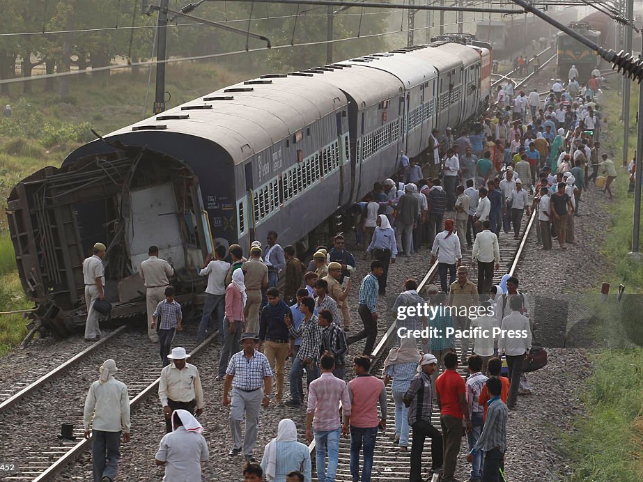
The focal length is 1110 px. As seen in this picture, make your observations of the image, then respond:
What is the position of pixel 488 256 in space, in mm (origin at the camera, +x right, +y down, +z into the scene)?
(2703, 253, 18011)

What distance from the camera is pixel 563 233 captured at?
23318mm

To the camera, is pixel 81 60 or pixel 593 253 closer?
pixel 593 253

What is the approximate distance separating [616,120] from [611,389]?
114 ft

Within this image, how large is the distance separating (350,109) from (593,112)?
15.3m

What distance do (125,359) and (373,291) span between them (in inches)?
142

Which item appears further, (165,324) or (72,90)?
(72,90)

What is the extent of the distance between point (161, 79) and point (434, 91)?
10.6m

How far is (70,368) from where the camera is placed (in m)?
14.7

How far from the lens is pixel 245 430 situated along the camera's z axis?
449 inches

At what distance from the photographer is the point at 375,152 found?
24.8 meters

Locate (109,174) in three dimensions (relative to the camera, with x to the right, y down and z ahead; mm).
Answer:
(-3098, -970, 16222)

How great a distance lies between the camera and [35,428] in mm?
12581

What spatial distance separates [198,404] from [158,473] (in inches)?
32.3

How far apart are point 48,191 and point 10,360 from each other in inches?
98.4

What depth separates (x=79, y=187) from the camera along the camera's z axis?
16.2 m

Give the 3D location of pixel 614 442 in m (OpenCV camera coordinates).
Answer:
(3.34, 2.29, 12.69)

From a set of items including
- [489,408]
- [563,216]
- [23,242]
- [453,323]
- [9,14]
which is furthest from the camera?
[9,14]

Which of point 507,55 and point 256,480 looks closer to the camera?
point 256,480

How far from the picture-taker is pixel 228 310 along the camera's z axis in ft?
46.4

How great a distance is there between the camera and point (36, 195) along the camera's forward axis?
1606 centimetres

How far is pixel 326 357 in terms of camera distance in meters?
10.3

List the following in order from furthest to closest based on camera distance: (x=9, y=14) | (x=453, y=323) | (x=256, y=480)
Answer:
(x=9, y=14) → (x=453, y=323) → (x=256, y=480)
